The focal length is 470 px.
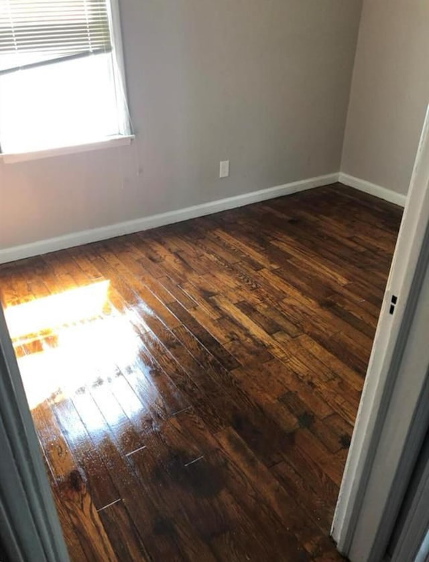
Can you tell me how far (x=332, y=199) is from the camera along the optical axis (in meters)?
3.75

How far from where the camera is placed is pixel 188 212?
11.1 feet

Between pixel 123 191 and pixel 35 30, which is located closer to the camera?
pixel 35 30

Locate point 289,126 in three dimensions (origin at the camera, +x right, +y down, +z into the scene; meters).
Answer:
(0.57, -1.17, 3.56)

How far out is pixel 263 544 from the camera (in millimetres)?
1376

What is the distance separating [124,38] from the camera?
2.62m

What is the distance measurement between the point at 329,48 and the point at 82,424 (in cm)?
309

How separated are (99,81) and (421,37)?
2.12 meters

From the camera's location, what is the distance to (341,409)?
182cm

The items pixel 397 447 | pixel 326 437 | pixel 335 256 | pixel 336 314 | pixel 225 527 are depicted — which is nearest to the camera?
pixel 397 447

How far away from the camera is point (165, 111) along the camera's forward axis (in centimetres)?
295

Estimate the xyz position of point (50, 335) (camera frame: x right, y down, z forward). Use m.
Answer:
(-0.78, 0.26, 2.24)

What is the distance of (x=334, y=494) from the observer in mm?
1516

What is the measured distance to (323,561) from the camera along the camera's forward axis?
1.33 meters

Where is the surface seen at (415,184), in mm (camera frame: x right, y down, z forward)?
(364, -175, 850)

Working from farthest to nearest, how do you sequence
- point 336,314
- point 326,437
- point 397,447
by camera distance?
point 336,314
point 326,437
point 397,447

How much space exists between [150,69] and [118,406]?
198cm

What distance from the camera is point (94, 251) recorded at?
2971 millimetres

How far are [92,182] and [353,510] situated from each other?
2.35 metres

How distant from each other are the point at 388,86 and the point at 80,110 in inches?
86.8

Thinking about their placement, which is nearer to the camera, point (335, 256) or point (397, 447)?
point (397, 447)

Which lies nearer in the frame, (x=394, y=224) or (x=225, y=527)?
(x=225, y=527)

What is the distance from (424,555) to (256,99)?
292cm
